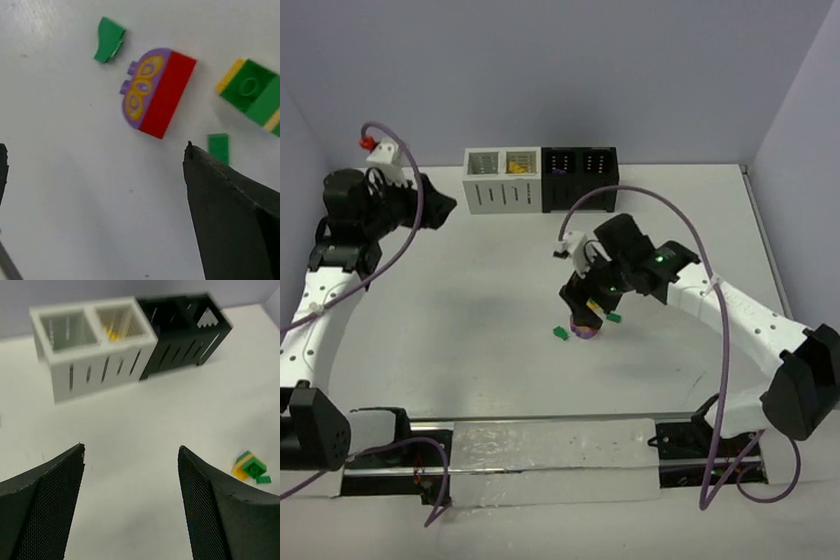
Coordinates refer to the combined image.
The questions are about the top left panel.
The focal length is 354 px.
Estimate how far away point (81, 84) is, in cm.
29.2
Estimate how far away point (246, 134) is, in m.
0.284
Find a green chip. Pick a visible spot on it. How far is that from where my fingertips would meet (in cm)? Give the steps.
Where the fingertips would meet: pixel (94, 152), depth ≈ 14.9 cm
Green chip: pixel (108, 40), depth ≈ 26.8 cm
Forward = object depth - fingertip depth = 26.8 - 14.9 = 11.9 cm
Right of the fingertips ≈ 0.7 cm
Down from the fingertips ≈ -7.0 cm
Total distance = √(forward² + right² + down²) = √(11.9² + 0.7² + (-7.0)²) = 13.8 cm
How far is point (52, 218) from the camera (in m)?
0.321
